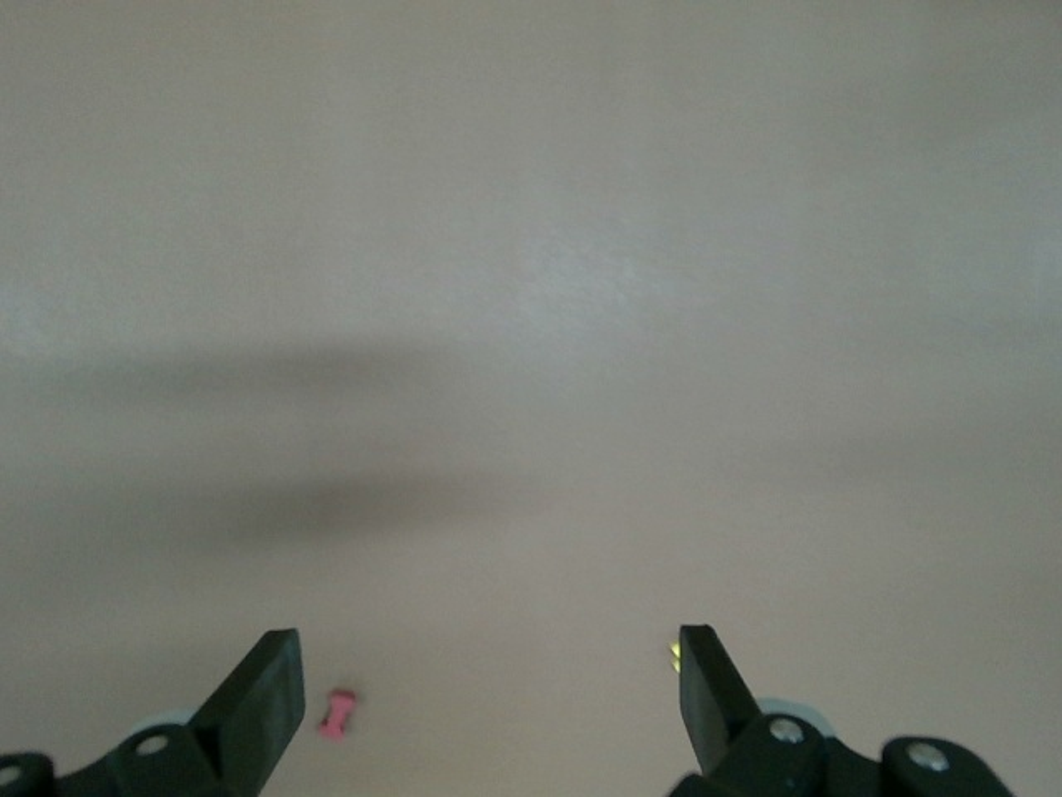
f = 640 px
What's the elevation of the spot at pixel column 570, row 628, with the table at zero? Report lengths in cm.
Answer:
0.0 centimetres
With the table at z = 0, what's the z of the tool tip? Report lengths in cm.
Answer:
26.5 centimetres
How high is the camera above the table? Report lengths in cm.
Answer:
42.0 centimetres
